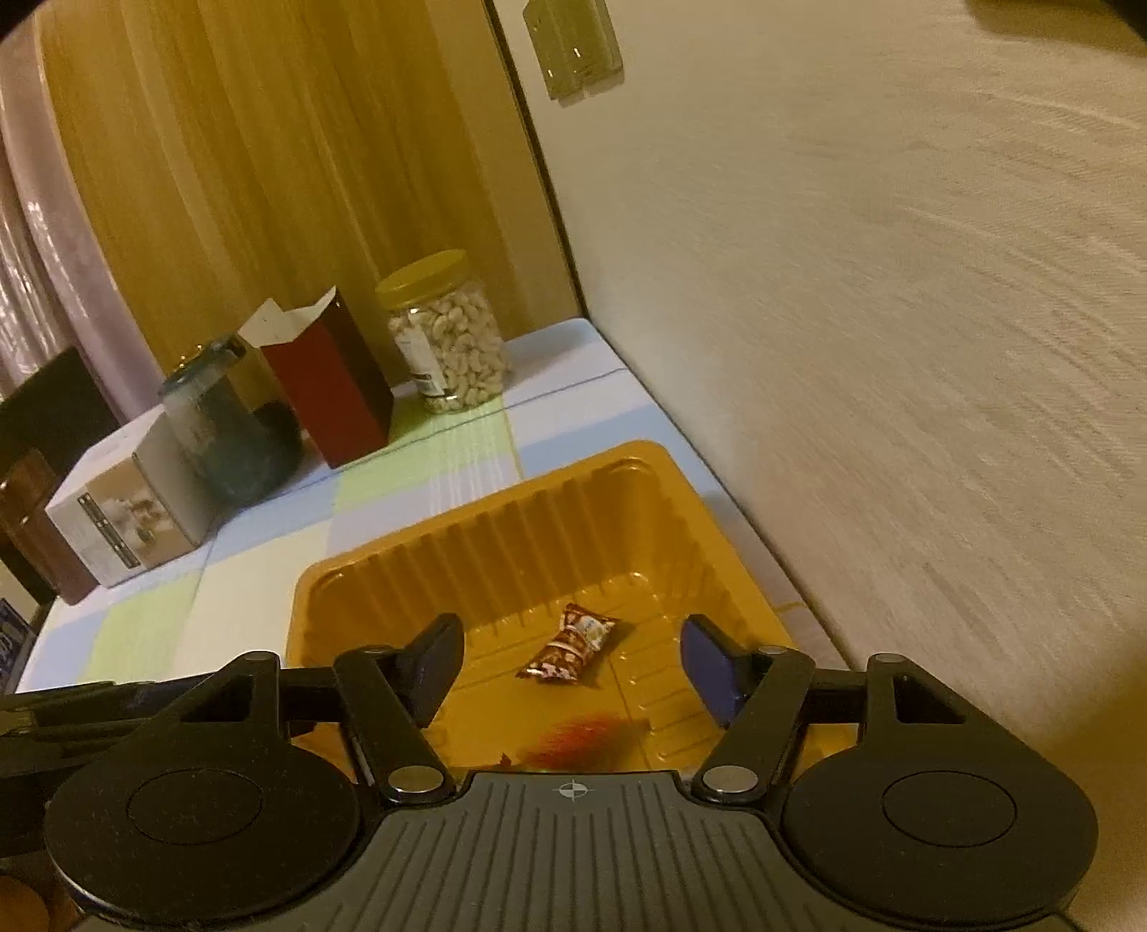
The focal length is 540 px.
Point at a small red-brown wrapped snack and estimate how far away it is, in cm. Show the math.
Position in the image: (569, 642)
Edges: (545, 681), (595, 613)
Size in the image = sqrt((595 - 545)^2 + (681 - 613)^2) = 84 px
Physical size: about 4.2 cm
Distance from the camera = focal length * physical size / size in the image = 540 * 4.2 / 84 = 27.0 cm
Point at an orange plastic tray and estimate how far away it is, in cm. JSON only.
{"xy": [487, 517], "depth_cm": 27.4}
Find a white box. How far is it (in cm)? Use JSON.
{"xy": [119, 527], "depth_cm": 43.6}
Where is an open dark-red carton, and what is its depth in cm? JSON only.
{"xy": [327, 383], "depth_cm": 44.3}
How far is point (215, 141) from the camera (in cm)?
37.9
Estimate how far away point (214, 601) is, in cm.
40.0
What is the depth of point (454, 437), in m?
0.473
